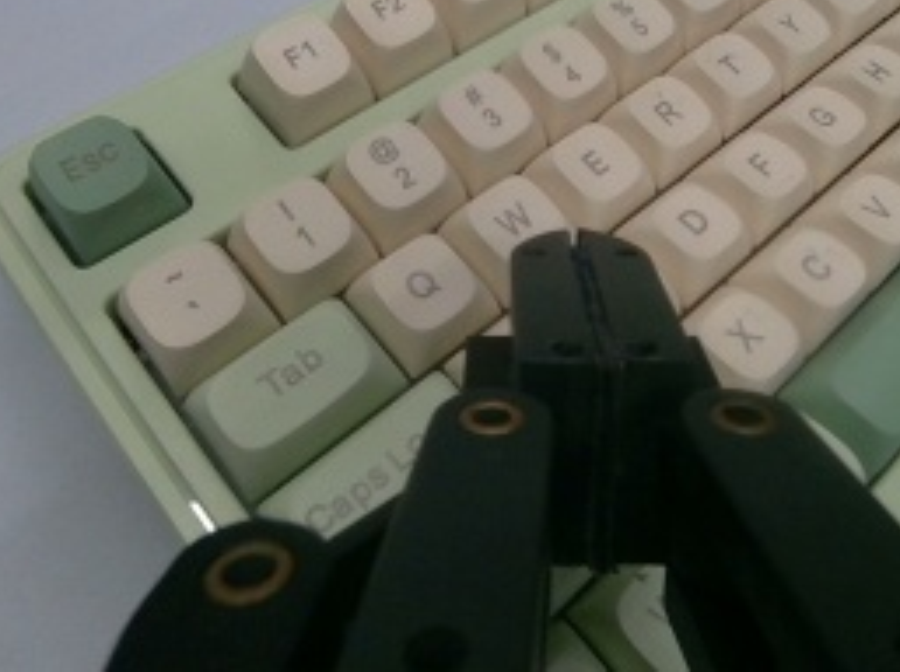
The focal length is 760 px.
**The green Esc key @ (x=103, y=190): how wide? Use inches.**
0.7 inches.

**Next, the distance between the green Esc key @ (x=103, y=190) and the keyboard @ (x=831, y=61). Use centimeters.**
14.0 centimeters.

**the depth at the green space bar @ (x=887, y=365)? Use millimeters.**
119 millimeters.

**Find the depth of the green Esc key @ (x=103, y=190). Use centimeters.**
11.4 centimeters.

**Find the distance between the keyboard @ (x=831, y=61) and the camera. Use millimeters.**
158 millimeters.

